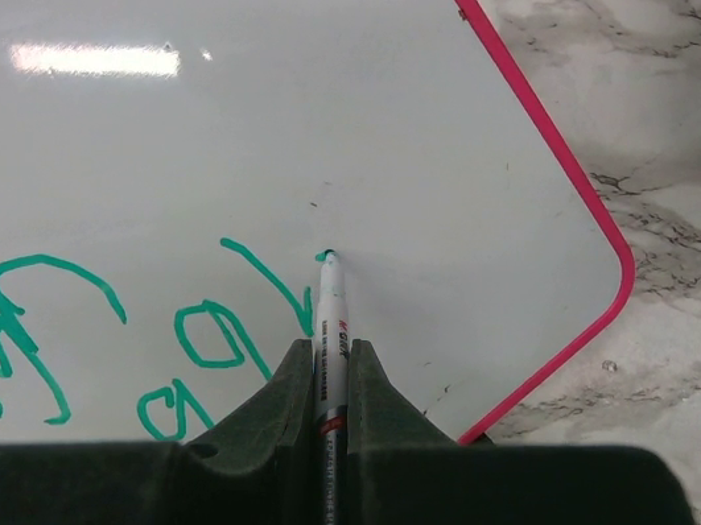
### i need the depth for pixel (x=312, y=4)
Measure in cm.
Somewhere near 16.3 cm.

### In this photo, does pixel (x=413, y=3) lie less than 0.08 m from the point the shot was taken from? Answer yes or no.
no

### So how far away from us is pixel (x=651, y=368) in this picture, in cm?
Roughly 23.8 cm.

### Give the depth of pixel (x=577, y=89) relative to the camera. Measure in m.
Maybe 0.273 m.

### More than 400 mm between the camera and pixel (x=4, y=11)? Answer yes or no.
no

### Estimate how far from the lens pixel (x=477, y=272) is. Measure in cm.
About 20.4 cm from the camera.

